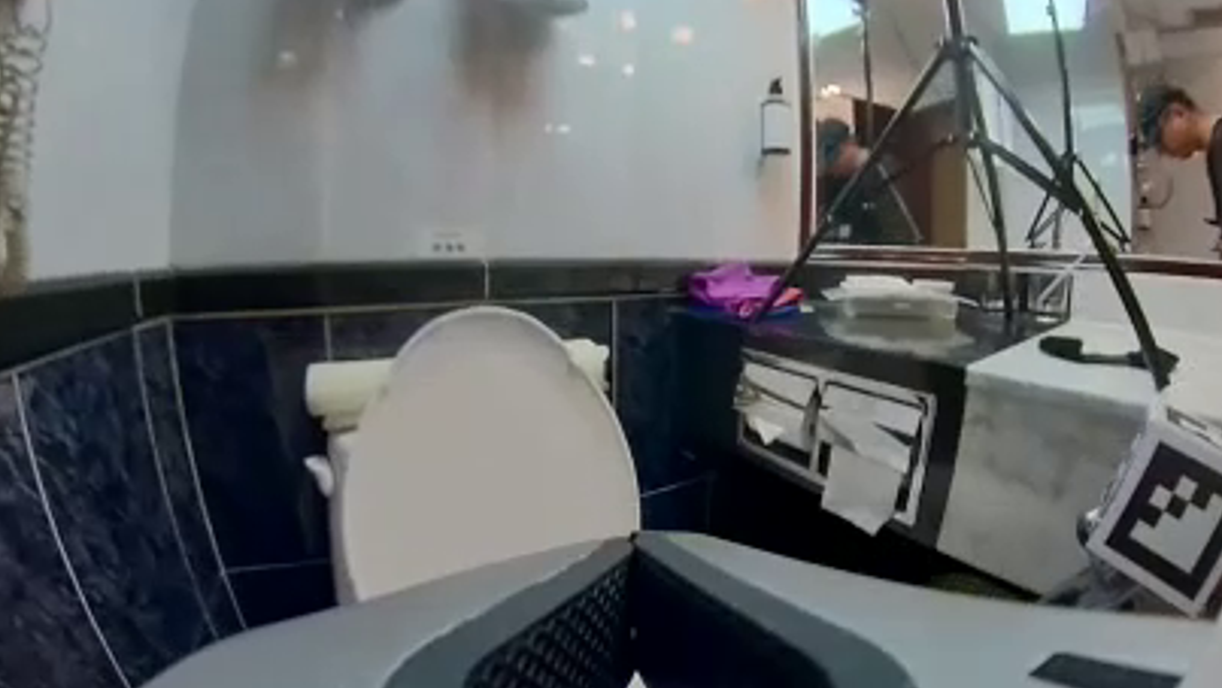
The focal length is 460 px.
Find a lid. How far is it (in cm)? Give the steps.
Pixel: (489, 456)
Opposite edges: (349, 469), (609, 406)
Size in pixels = √((609 − 349)² + (469 − 406)²) = 268 px
Real size ≈ 30.6 cm
Distance = focal length × real size ÷ size in pixels = 460 × 30.6 ÷ 268 = 52.5 cm
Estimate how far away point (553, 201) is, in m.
0.729
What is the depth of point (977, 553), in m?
0.393
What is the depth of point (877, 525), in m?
0.494
